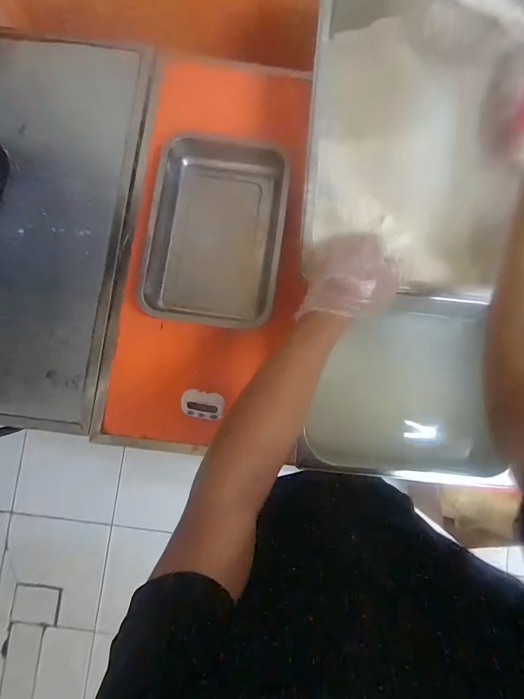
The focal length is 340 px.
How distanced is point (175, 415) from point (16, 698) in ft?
4.946

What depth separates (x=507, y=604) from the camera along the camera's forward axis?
12.03 inches

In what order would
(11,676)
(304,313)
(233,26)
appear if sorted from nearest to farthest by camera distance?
(304,313) → (233,26) → (11,676)

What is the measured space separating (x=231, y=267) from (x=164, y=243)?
121 millimetres

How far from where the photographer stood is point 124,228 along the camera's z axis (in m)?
0.585

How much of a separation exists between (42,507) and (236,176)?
5.489ft

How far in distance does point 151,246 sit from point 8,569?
1539mm

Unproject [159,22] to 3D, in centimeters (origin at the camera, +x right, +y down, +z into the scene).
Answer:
(-21.3, -68.1, 70.8)

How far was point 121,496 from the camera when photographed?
1.391 metres

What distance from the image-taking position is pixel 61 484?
5.365ft

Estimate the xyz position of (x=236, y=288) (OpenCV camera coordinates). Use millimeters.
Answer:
(-43, -102, 566)

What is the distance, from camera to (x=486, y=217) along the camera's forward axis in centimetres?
50.4

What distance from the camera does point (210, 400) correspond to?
516mm

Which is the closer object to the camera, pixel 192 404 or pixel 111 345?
pixel 192 404

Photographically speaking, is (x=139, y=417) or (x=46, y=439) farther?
(x=46, y=439)

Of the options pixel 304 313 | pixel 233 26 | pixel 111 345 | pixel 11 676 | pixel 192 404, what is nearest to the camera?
pixel 304 313

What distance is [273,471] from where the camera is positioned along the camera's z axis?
342mm

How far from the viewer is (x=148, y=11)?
2.304 feet

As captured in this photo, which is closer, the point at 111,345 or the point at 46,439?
the point at 111,345

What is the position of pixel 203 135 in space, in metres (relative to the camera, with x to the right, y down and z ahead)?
(-0.098, -0.359, 0.570)

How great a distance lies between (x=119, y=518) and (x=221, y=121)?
1.441m

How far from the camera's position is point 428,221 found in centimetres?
55.3

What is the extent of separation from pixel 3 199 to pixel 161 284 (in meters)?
0.308
